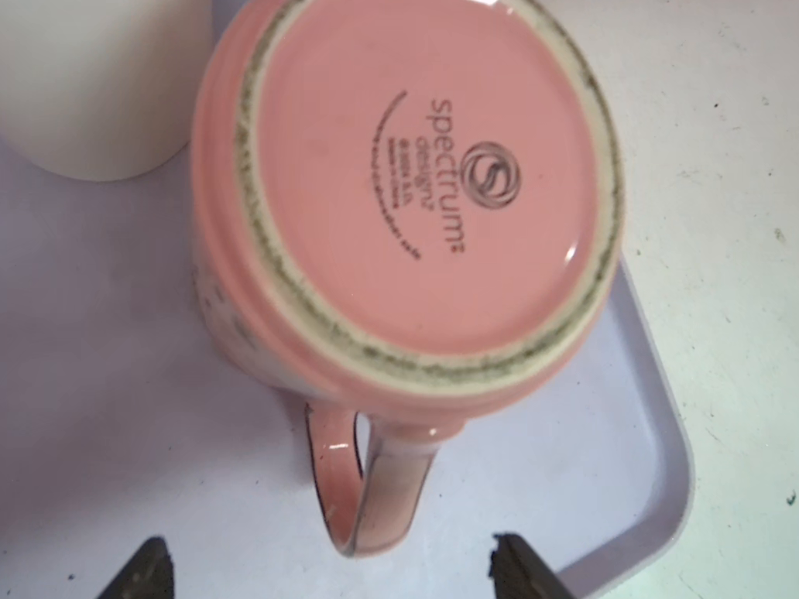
Q: From the viewpoint of the camera, is the lavender tray near column 69, row 460 to the right or left of the pink mug?
A: left
Q: To land on the lavender tray near column 69, row 460, should the pink mug move up or down on screen?
A: down
Q: Seen from the camera, does the pink mug have to move closer or farther to get over to the lavender tray near column 69, row 460?
A: farther
